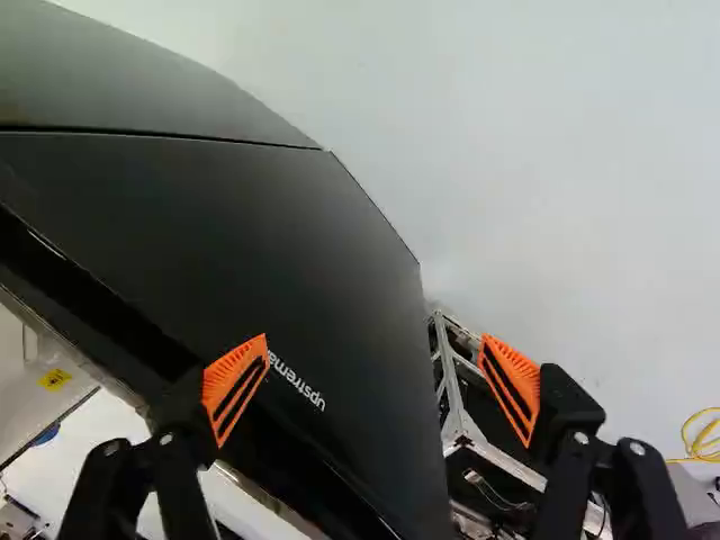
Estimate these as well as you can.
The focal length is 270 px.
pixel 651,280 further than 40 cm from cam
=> yes
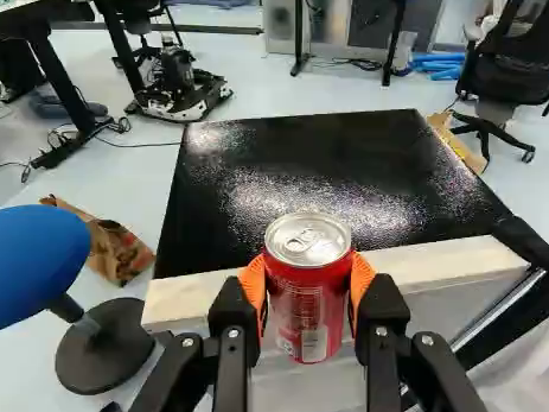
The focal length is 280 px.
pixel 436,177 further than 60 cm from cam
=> no
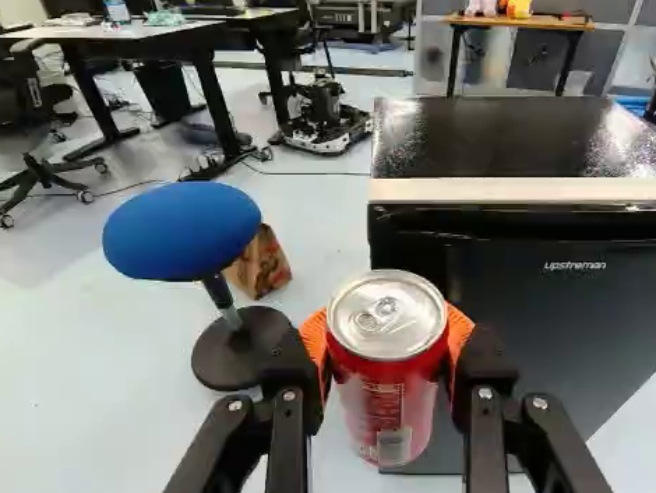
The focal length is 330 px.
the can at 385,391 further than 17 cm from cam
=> no
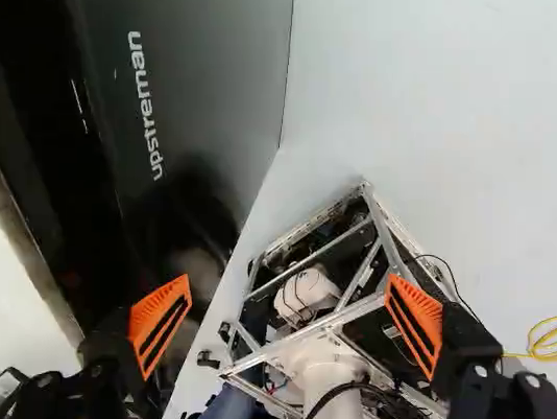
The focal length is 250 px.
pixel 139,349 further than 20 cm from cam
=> no
